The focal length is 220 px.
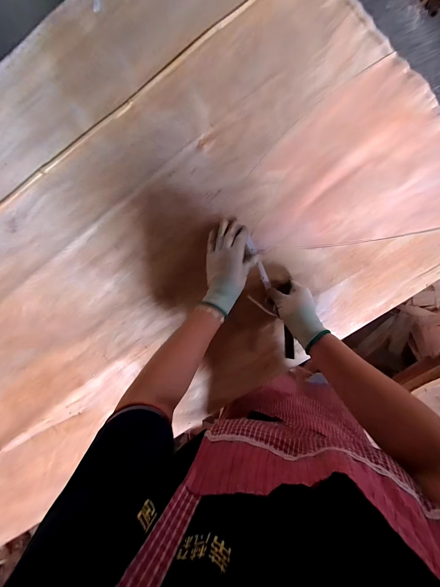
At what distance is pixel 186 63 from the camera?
1.570 ft

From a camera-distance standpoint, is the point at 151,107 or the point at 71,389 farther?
the point at 71,389

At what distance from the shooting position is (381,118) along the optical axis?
454mm

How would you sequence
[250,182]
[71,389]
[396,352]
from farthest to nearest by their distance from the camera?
[396,352] → [71,389] → [250,182]

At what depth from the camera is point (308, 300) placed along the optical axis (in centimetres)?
39.9

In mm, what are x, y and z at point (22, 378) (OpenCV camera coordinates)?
(-486, 209, 549)

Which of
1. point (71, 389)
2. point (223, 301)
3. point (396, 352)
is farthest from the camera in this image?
point (396, 352)

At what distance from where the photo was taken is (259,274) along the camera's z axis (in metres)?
0.470

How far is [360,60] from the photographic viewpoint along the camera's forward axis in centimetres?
45.9

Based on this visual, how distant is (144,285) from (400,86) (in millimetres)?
670

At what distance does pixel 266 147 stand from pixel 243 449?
533mm

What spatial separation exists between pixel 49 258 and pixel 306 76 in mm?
691

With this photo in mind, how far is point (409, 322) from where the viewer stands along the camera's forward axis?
47.94 inches

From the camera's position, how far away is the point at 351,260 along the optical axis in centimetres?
46.5

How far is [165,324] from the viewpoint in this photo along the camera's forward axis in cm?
49.8

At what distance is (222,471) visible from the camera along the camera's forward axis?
0.726 feet

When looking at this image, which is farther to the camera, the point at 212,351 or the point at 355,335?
the point at 355,335

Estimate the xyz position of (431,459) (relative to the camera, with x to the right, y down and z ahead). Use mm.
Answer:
(229, 180, 240)

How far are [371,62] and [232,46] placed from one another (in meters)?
0.289

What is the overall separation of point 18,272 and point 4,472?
562mm

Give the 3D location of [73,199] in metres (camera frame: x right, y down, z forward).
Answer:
(-0.329, -0.211, 0.501)

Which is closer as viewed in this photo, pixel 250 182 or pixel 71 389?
pixel 250 182

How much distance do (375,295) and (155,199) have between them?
0.509m
